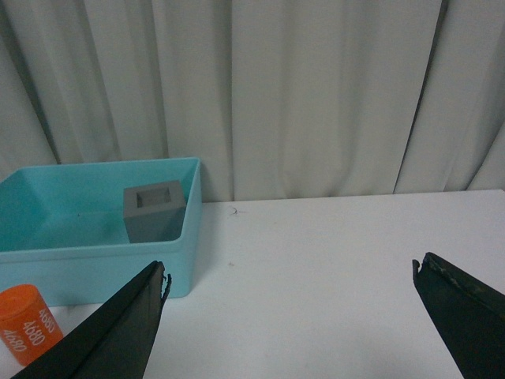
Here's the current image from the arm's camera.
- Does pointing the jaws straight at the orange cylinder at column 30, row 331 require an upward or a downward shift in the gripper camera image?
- Down.
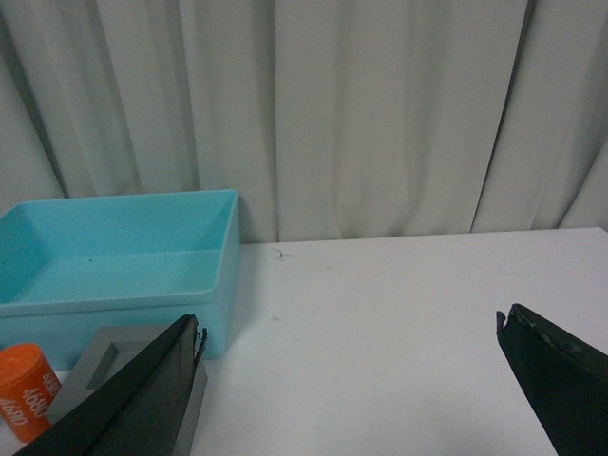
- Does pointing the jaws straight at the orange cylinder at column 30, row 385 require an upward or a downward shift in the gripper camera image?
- Down.
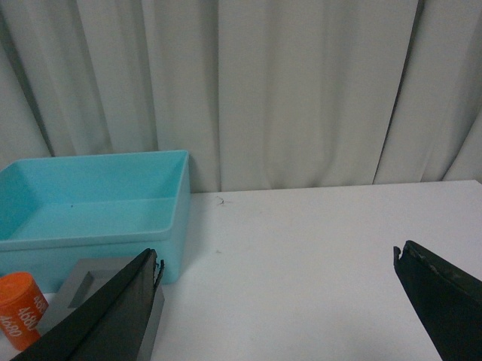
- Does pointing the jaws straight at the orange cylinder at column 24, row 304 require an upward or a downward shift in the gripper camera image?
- Down.
